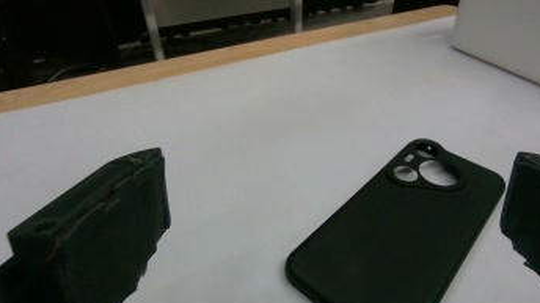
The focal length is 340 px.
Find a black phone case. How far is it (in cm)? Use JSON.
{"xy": [397, 237], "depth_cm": 20.5}
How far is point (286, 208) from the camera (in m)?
0.23
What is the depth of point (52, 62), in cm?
168.1
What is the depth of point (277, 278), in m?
0.19
